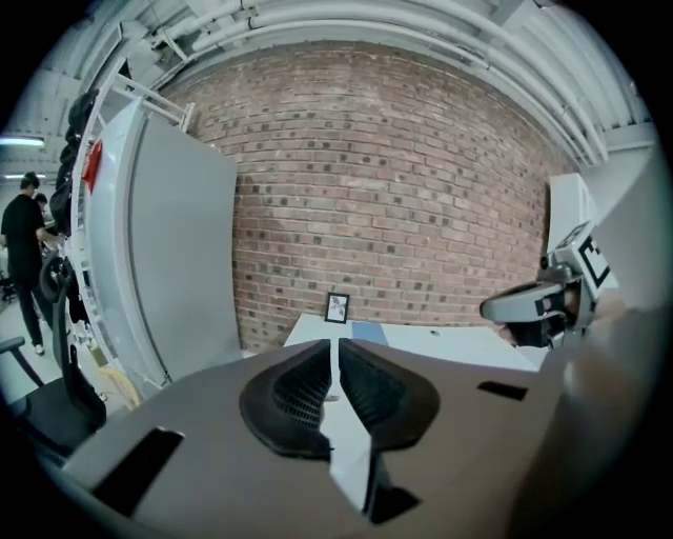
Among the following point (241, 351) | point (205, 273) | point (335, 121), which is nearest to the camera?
point (205, 273)

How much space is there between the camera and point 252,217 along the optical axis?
756 millimetres

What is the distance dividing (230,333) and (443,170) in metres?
1.45

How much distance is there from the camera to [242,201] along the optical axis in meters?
0.74

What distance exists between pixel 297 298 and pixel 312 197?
52.9cm

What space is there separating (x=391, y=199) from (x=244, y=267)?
0.85 meters

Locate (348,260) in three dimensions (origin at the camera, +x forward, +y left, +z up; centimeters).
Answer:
(78.3, -6.5, 3.0)

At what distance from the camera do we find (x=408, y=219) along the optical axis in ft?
2.38

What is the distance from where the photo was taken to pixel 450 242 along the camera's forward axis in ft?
2.42

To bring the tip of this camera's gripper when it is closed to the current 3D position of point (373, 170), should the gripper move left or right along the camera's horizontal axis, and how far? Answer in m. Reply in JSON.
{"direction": "right", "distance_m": 0.177}

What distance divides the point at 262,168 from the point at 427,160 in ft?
2.78

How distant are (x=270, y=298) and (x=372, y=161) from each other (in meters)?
0.89

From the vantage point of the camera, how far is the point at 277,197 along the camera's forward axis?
73.1 cm

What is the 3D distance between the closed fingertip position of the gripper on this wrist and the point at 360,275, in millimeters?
696

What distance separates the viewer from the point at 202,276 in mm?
543

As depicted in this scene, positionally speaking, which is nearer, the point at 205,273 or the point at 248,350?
the point at 205,273

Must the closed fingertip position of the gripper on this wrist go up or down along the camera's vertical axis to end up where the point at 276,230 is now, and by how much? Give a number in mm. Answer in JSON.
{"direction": "up", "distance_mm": 239}

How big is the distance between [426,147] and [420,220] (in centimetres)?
39.4

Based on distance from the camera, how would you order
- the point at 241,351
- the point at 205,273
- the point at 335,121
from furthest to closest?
the point at 241,351, the point at 335,121, the point at 205,273

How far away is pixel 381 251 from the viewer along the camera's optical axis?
76.5 centimetres

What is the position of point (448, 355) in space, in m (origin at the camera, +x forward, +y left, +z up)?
(0.571, -0.509, -0.400)

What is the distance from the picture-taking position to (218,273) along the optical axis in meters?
0.64

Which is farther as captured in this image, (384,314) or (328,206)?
(384,314)

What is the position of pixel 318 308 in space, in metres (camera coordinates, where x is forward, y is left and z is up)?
(0.843, 0.095, -0.232)

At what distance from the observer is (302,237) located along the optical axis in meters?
0.77

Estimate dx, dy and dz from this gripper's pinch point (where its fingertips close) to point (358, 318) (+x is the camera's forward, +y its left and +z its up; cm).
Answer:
(73.4, -11.6, -23.3)

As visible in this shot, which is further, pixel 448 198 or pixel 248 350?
pixel 248 350
